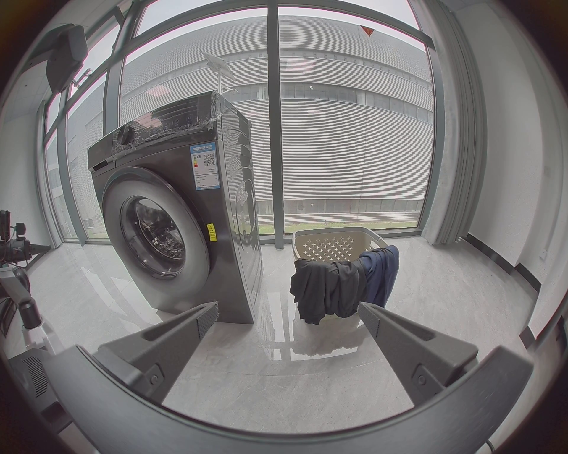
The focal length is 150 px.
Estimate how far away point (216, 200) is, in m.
0.363
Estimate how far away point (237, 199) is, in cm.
45.7
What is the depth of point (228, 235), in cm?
40.6
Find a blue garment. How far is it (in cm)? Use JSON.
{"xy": [379, 262], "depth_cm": 46.6}
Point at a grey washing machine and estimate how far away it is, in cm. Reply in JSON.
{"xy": [174, 182], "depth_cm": 33.7}
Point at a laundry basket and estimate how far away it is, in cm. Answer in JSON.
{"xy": [330, 245], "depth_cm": 72.6}
